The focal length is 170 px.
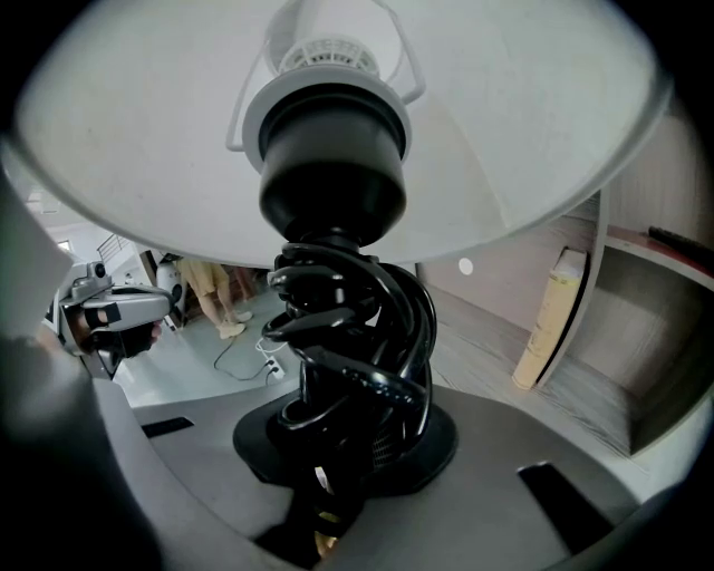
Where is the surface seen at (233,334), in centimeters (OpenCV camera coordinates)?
(-118.6, 46.6, 137.3)

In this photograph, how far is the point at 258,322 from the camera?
153.9cm

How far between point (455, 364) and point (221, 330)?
1.89m

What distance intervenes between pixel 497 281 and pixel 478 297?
0.09 meters

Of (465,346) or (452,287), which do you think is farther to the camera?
(452,287)

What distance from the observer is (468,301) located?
486mm

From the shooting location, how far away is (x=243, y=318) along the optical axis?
1624 mm

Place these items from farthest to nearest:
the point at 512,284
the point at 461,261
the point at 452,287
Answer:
the point at 452,287
the point at 461,261
the point at 512,284

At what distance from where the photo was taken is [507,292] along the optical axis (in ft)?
1.16

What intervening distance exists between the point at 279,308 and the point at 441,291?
1.64m

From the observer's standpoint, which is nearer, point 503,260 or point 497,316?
point 503,260

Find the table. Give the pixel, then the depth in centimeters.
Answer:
(474, 344), 35.0 centimeters

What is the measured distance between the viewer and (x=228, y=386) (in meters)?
0.85

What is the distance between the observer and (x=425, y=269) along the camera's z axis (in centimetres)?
63.4

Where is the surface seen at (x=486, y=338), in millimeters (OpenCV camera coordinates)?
(321, 132, 349)

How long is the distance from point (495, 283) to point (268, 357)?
130.8 cm

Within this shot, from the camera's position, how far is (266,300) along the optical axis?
2009mm

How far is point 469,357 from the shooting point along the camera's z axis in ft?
1.07
